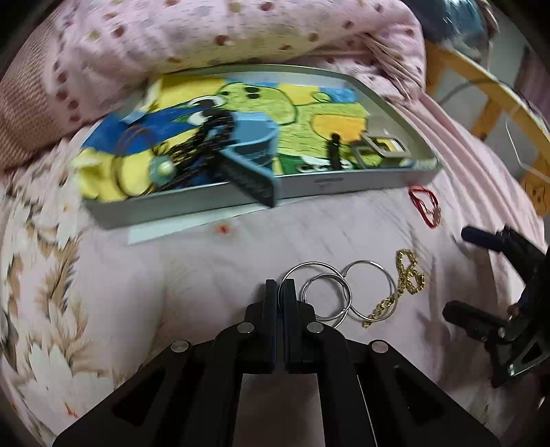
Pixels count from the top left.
The distance from the surface at 347,213 to the surface at 399,151 is 92 millimeters.
The distance from the surface at 295,409 to the surface at 436,349 is 109 millimeters.
The distance from the surface at 305,141 to the surface at 412,230 is 136 millimeters.
The estimated depth of the surface at 295,409 from the camera is 83 millimeters.
The range from the camera to the surface at 373,344 is 65 millimeters.
The camera sees the surface at 412,230 at a depth of 159 millimeters.
